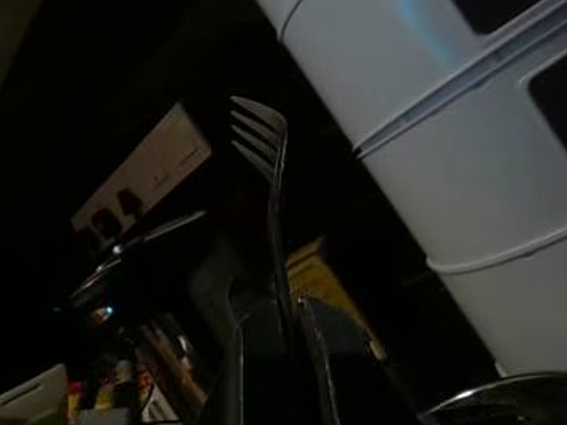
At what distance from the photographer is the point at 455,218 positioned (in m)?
0.402

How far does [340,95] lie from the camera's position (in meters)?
0.432

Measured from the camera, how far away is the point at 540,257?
1.223 feet

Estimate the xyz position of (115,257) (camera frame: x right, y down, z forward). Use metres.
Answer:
(-0.157, 0.042, 0.589)

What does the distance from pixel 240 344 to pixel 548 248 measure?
322mm

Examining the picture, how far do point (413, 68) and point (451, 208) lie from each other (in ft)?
0.287

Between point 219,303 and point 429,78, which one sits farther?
point 219,303

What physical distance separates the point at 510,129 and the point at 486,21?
6.1 centimetres

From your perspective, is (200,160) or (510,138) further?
(200,160)

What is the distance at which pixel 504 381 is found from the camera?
32.6 cm

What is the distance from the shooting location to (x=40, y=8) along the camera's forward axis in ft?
2.284

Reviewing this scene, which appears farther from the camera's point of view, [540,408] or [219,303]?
[219,303]

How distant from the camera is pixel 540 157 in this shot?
35.9 centimetres

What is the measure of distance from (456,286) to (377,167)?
0.095 m

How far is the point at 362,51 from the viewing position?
399mm

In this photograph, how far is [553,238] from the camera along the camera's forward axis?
0.364 meters

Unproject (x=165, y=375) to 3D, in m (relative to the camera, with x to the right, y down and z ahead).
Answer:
(-0.112, 0.154, 0.598)
